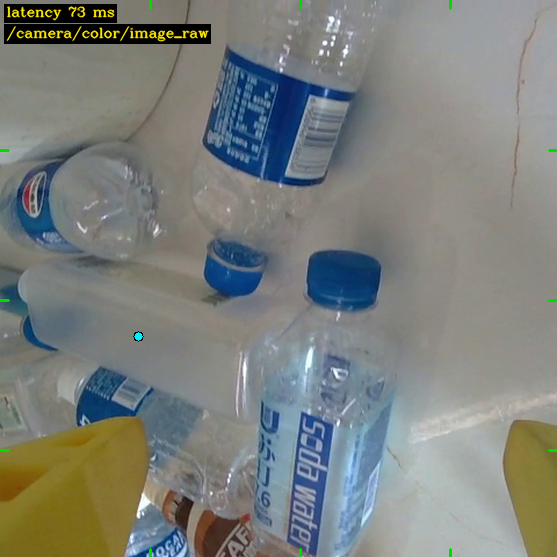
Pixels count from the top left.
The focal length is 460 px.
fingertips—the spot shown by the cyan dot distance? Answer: Roughly 18.2 cm
